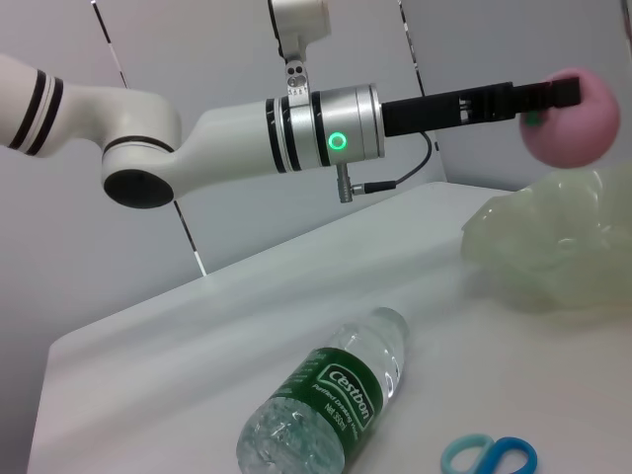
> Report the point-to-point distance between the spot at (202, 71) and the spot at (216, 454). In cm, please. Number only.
54.7
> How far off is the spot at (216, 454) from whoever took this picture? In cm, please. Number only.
42.0
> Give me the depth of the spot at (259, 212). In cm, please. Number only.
87.7
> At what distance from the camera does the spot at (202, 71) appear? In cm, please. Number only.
80.8
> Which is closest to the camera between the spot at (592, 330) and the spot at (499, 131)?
spot at (592, 330)
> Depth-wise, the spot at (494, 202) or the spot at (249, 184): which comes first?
spot at (494, 202)
